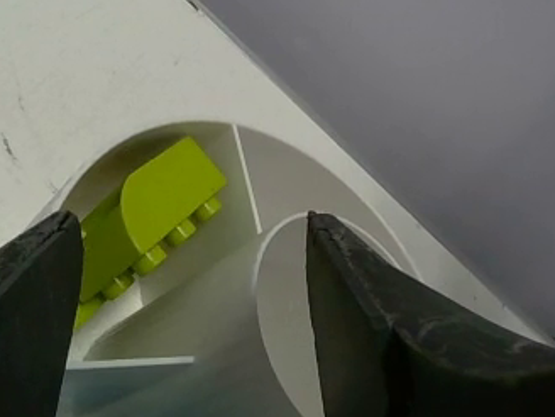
**Question:** To slide the lime lego seen at <153, 216> toward the centre of the photo, which side of it should I push, right or left?
**Answer:** left

**Question:** If this photo were flipped top to bottom, which half would the lime lego seen at <153, 216> appear in, right or left?
**Answer:** left

